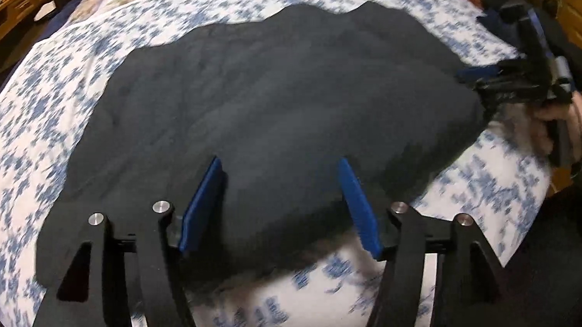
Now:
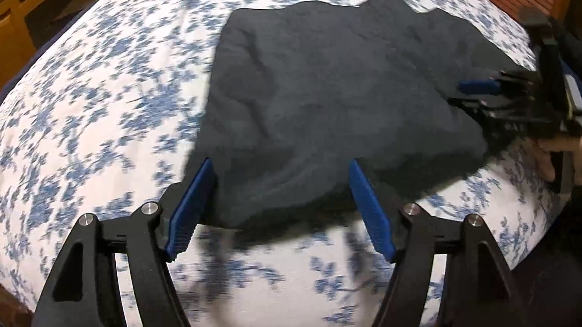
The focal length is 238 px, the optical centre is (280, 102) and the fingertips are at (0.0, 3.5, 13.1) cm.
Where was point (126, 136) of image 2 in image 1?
[39, 209]
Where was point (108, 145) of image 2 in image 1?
[30, 219]
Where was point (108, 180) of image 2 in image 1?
[33, 252]
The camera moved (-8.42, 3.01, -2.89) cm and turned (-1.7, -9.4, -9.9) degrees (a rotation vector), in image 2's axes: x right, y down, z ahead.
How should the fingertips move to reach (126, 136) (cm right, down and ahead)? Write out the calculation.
Same point in image 1: (39, 209)
Lens distortion: too large to triangulate
Depth by eye ≈ 19.6 cm
Right of the camera ≈ -15.1 cm
Down from the camera ≈ 3.3 cm
From the fingertips = (right, down, depth) - fingertips = (-15.1, 3.3, 19.6) - (0.0, 3.5, 13.1) = (-15.1, -0.2, 6.5) cm
Between the fingers? no
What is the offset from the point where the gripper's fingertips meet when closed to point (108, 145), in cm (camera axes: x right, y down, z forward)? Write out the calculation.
Same point in image 1: (30, 219)
Lens distortion: too large to triangulate
Depth by eye ≈ 18.5 cm
Right of the camera ≈ -16.7 cm
Down from the camera ≈ 4.2 cm
From the fingertips = (right, down, depth) - fingertips = (-16.7, 4.2, 18.5) - (0.0, 3.5, 13.1) = (-16.7, 0.7, 5.4) cm
Between the fingers? no
